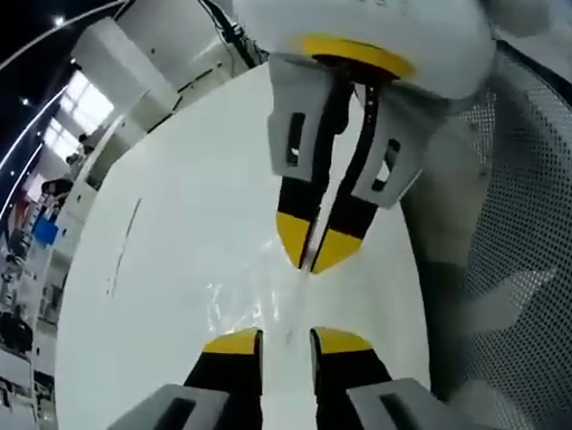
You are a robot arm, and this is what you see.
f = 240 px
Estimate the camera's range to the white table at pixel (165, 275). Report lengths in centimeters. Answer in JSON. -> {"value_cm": 35.0}
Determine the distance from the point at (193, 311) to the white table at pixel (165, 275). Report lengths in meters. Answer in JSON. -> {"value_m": 0.102}
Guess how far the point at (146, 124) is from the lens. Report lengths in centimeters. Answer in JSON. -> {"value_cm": 360.4}
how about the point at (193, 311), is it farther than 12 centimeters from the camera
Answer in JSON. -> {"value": true}
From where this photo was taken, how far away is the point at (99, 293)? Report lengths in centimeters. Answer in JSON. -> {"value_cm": 44.1}
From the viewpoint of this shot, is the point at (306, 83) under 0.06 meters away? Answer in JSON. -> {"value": false}
